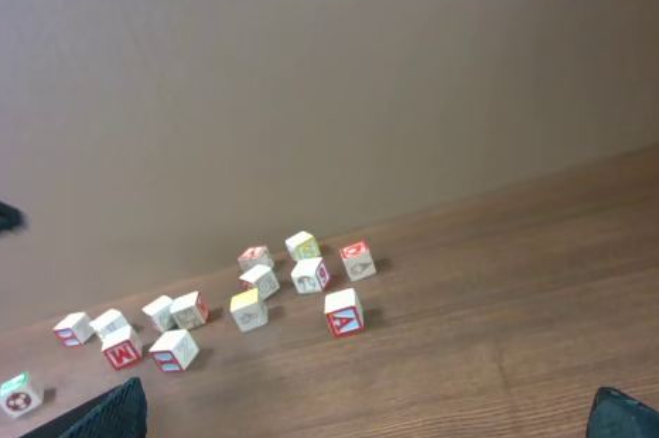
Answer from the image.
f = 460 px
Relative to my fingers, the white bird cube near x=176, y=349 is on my left.
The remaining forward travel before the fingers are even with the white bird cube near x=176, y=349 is 29.2 cm.
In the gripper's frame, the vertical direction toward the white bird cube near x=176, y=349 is down.
